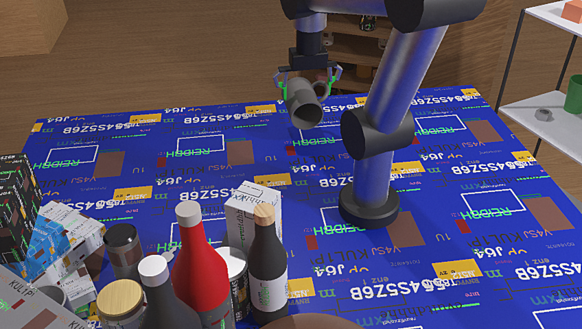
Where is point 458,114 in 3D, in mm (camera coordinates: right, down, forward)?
(438, -132, 1340)

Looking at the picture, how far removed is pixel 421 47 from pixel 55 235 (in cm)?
64.3

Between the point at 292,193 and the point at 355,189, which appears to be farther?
the point at 292,193

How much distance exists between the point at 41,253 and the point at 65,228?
0.315 feet

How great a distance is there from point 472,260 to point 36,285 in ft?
2.47

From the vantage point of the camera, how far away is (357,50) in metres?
2.56

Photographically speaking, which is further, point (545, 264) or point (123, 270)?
point (545, 264)

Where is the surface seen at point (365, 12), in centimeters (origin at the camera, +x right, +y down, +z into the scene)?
(11.9, -24.3, 82.2)

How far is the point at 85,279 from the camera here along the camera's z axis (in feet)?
2.85

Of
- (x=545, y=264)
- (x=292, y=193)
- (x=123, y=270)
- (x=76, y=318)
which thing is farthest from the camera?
(x=292, y=193)

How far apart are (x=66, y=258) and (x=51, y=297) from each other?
90mm

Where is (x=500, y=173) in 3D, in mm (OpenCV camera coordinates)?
(466, 21, 1142)

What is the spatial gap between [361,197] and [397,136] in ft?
0.51

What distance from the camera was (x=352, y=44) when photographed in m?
2.62

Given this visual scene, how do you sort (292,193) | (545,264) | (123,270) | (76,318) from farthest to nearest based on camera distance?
(292,193) → (545,264) → (123,270) → (76,318)

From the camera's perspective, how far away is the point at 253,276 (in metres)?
0.77

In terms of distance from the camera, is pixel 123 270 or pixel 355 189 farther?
pixel 355 189

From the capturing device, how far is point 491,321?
838 millimetres

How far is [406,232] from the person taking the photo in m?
1.00

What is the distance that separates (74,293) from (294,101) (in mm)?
605

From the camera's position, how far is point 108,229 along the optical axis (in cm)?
82.7

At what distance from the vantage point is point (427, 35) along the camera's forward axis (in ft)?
2.31

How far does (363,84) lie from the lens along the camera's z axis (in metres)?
2.58
